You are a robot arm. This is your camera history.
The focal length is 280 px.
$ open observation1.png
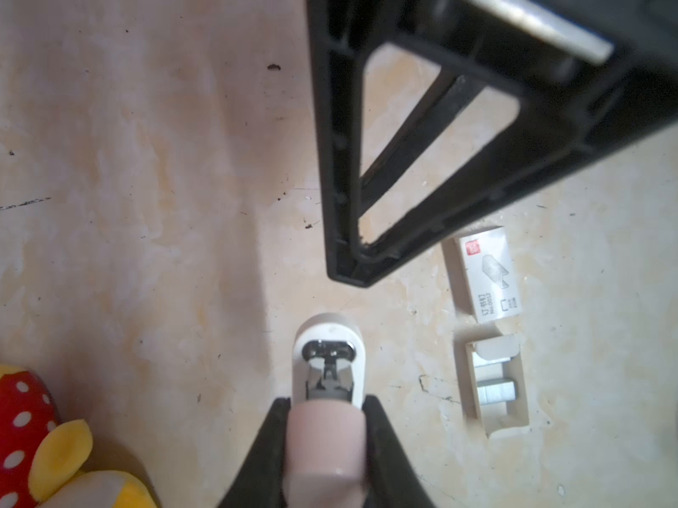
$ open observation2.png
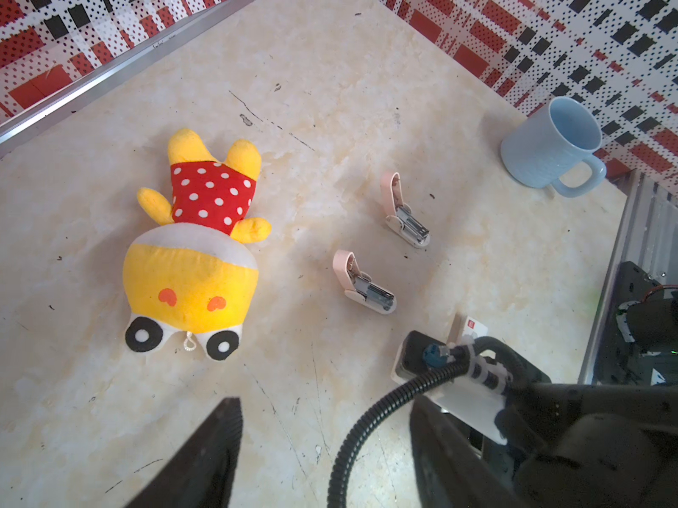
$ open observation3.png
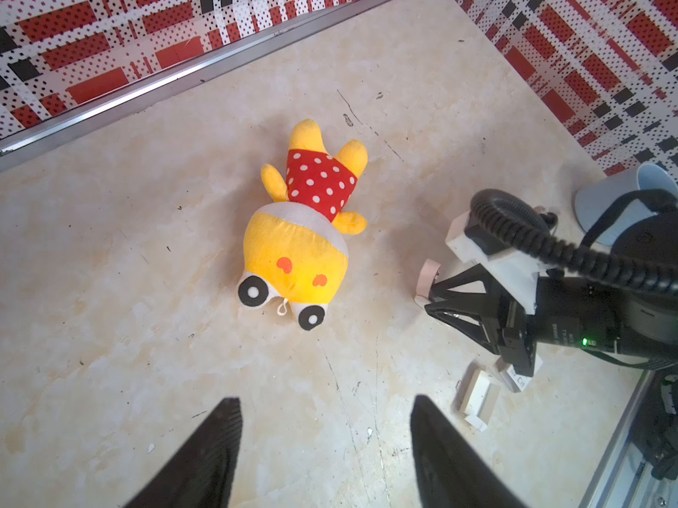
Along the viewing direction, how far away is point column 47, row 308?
Around 10.8 in

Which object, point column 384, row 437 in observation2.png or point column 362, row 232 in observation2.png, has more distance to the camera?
Point column 362, row 232 in observation2.png

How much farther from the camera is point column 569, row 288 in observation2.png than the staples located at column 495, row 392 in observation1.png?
9.4 in

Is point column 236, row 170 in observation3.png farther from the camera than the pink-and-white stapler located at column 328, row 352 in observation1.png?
Yep

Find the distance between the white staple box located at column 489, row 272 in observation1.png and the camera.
Around 7.6 in

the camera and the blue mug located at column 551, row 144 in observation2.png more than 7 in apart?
Yep

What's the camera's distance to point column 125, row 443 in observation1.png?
Around 8.3 in

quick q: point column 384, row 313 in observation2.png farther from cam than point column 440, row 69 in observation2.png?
Nope

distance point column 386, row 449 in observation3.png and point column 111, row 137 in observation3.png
Around 18.6 in

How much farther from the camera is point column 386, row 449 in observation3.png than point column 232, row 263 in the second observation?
2.8 in

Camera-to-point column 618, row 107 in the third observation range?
Around 21.8 in

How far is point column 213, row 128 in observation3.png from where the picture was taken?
Around 14.6 in

